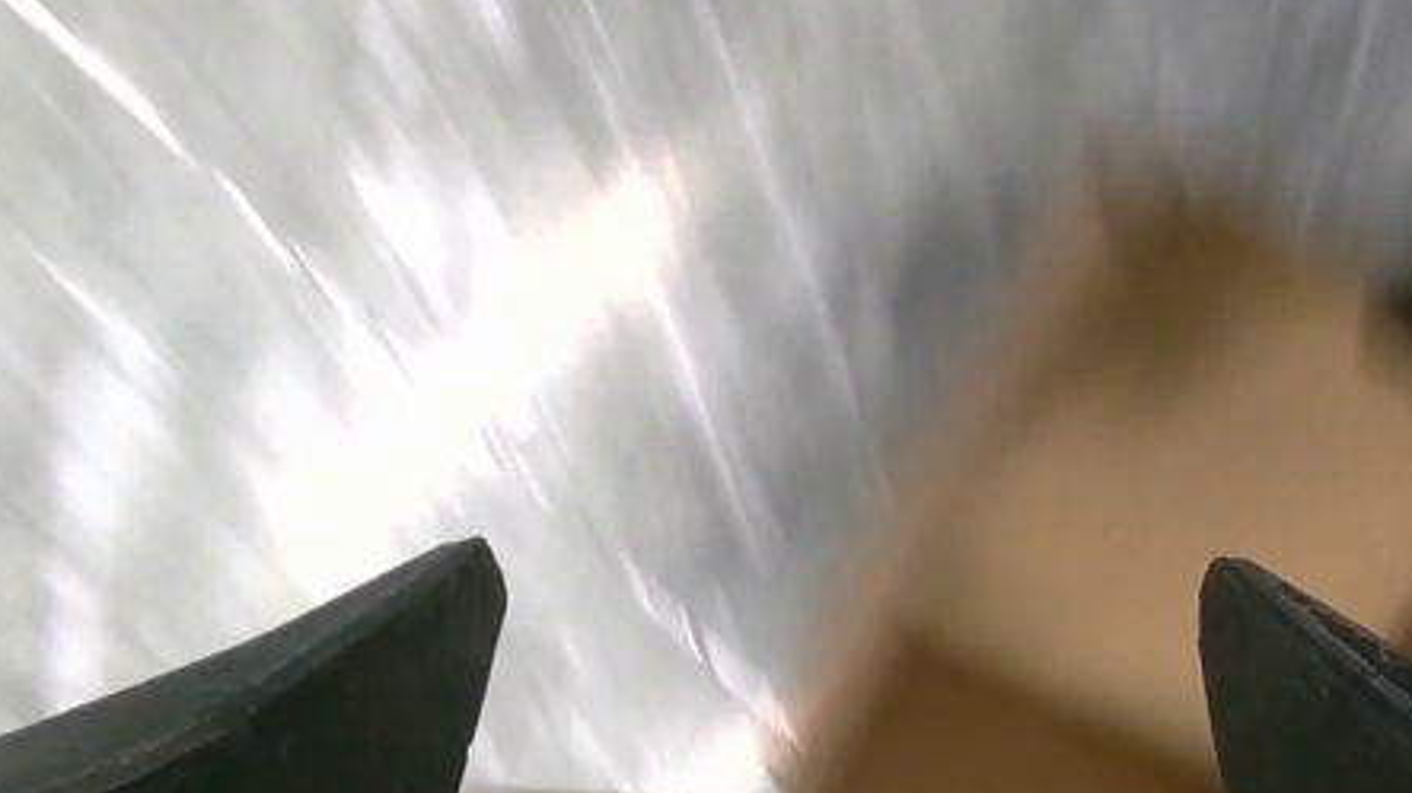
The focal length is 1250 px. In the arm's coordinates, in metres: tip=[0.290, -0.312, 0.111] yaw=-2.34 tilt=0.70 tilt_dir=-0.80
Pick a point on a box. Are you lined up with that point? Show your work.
Box: pixel (1031, 705)
Going straight down, the gripper lands at: (856, 425)
Offset right in the picture ~ 0.037 m
Offset up in the picture ~ -0.059 m
Picture right, in the arm's axes = (cos(yaw), sin(yaw)) = (cos(-2.34), sin(-2.34)) = (-0.696, -0.718)
Picture up, in the arm's axes = (-sin(yaw), cos(yaw)) = (0.718, -0.696)
Move = offset right * picture right + offset up * picture up = 0.037 * (-0.696, -0.718) + (-0.059) * (0.718, -0.696) = (-0.068, 0.014) m
Target = tip + move = (0.290, -0.312) + (-0.068, 0.014) = (0.222, -0.298) m
Distance to move = sqrt((-0.068)**2 + 0.014**2) = 0.069 m
Lined up (within 0.02 m)? 0.069 >= 0.02, so no
